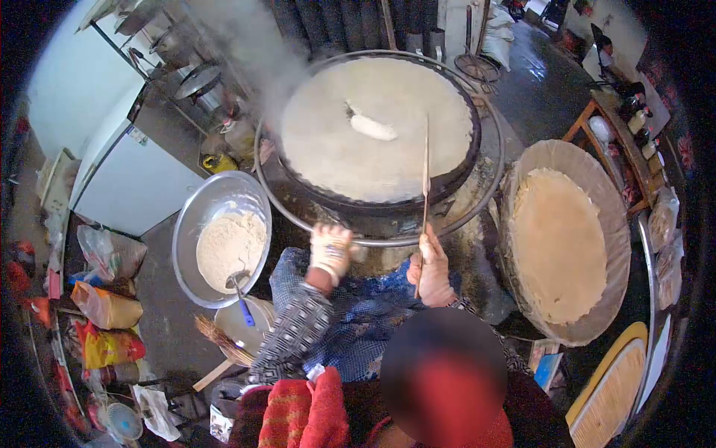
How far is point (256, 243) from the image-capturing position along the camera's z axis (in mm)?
849

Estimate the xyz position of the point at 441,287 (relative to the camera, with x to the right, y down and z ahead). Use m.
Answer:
(0.166, 0.120, 0.388)

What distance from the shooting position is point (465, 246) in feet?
3.119

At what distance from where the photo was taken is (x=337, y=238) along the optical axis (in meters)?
0.527

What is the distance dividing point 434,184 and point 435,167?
1.78 inches

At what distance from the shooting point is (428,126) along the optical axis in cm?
56.6

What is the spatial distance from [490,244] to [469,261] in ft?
0.539

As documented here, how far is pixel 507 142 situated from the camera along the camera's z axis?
1043mm

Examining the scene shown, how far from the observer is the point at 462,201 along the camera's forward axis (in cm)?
98.1

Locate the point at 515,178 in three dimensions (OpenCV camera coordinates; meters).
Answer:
(0.523, -0.138, 0.582)

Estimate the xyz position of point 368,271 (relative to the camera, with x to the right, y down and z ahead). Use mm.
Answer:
(82, 229, 1047)

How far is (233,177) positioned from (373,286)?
684 millimetres

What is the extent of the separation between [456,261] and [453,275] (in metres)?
0.063

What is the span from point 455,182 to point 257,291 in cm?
83.7

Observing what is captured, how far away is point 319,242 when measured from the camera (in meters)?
0.522

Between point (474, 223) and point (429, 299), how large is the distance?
761 millimetres

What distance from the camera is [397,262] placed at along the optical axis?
39.92 inches

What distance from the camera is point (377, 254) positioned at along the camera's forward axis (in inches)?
40.97
